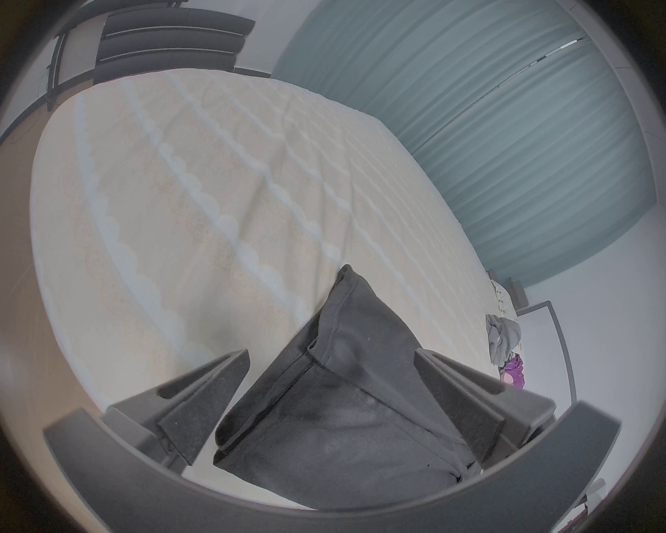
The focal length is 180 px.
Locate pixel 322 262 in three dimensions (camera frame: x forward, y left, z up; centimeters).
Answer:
(18.3, 0.9, 0.4)

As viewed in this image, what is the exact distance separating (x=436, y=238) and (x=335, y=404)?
502mm

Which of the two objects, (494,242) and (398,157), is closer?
(398,157)

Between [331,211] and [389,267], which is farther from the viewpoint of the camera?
[389,267]

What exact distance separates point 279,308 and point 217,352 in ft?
0.18

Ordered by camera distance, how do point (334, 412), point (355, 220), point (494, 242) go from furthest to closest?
point (494, 242) > point (355, 220) > point (334, 412)

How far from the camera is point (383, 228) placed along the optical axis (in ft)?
0.96

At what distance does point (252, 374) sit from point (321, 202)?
196mm

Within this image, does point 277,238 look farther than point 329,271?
No

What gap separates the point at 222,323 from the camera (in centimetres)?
10.8

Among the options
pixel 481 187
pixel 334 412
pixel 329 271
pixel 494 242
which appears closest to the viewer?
pixel 334 412

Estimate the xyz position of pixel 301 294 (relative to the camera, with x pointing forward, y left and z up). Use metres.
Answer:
(0.155, 0.026, -0.024)

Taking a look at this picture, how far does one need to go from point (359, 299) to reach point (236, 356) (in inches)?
5.07

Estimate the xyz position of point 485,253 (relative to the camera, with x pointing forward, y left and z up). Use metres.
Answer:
(1.374, -1.439, 0.120)

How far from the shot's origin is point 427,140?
1.11m

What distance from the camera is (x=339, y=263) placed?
0.20m

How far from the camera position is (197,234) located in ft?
0.38

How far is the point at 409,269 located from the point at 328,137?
309 millimetres

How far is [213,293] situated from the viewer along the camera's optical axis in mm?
111

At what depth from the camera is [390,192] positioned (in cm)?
38.7

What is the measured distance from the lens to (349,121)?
506 mm

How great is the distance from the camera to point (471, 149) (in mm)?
986

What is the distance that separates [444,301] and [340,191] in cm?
30.4
